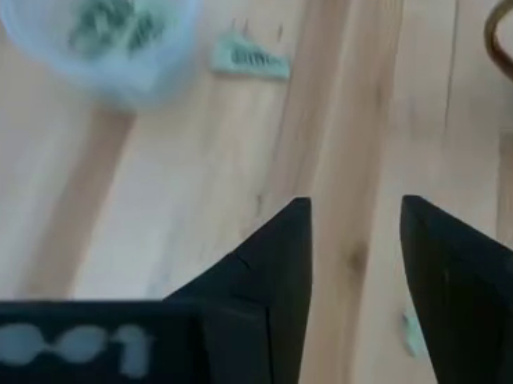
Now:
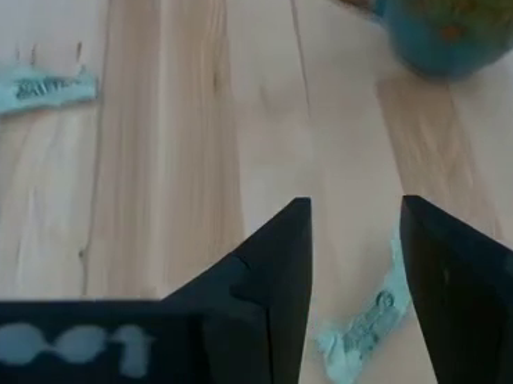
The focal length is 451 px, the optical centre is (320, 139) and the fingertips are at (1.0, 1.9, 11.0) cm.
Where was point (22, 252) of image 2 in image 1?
[218, 183]
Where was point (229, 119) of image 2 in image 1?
[382, 129]
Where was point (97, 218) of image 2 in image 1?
[273, 173]
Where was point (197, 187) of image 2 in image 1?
[347, 175]
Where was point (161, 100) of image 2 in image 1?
[334, 97]
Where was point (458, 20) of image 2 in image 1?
out of view
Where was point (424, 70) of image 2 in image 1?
out of view
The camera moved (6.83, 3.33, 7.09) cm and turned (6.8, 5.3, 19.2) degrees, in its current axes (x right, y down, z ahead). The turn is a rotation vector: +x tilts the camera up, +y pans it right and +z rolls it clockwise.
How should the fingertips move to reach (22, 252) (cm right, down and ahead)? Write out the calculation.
Match in image 1: (218, 183)
Lens distortion: small
Corrected for the turn = (218, 183) rotated by (-6.8, -5.3, -19.2) degrees = (201, 279)
Shift in x = 201 - 22 = 179 px
Pixels from centre = 201 - 320 = -119 px
Depth = (focal length * move right - pixels from centre * move ahead) / shift = (451 * 6.83 - (-119) * 7.09) / 179 = (3080.33 - (-843.71)) / 179 = 3924.04 / 179 = 21.9 cm
Right of the camera: about -14.7 cm
Down from the camera: about 5.6 cm
Offset = (right, down, depth) - fingertips = (-14.7, 5.6, 21.9) - (1.0, 1.9, 11.0) = (-15.7, 3.7, 10.9) cm
Would closing now pinch that exact spot? no
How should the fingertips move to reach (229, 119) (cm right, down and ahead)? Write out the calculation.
Match in image 1: (382, 129)
Lens distortion: small
Corrected for the turn = (382, 129) rotated by (-6.8, -5.3, -19.2) degrees = (343, 169)
Shift in x = 343 - 229 = 114 px
Pixels from centre = 343 - 320 = 23 px
Depth = (focal length * move right - pixels from centre * move ahead) / shift = (451 * 6.83 - 23 * 7.09) / 114 = (3080.33 - 163.07) / 114 = 2917.26 / 114 = 25.6 cm
Right of the camera = (x - centre x) * depth / focal length = (229 - 320) * 25.6 / 451 = -5.2 cm
Down from the camera = (y - centre y) * depth / focal length = (119 - 139) * 25.6 / 451 = -1.1 cm
Offset = (right, down, depth) - fingertips = (-5.2, -1.1, 25.6) - (1.0, 1.9, 11.0) = (-6.2, -3.0, 14.6) cm
Would closing now pinch that exact spot? no
